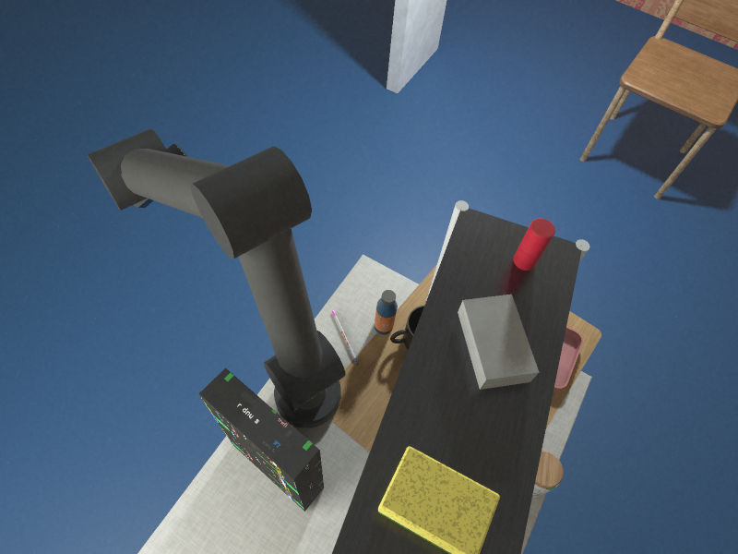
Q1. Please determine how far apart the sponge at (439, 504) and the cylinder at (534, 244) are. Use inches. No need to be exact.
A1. 12

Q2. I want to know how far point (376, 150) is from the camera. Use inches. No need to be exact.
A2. 99

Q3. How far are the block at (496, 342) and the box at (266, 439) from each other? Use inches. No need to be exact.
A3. 15

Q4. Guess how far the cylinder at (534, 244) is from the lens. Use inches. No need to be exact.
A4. 23

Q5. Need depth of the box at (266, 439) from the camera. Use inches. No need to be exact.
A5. 30

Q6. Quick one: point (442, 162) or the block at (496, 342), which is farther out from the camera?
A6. point (442, 162)

